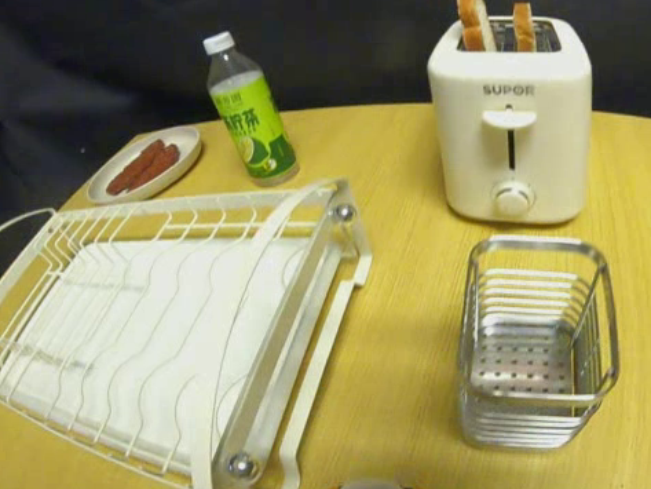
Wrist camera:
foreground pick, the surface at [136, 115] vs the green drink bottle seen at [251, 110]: the green drink bottle seen at [251, 110]
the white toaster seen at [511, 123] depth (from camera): 27.5 cm
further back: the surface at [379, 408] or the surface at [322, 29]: the surface at [322, 29]
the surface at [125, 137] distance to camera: 92.8 cm
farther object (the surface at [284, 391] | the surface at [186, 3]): the surface at [186, 3]
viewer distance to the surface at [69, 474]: 28.9 cm
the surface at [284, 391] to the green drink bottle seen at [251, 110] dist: 32.3 cm
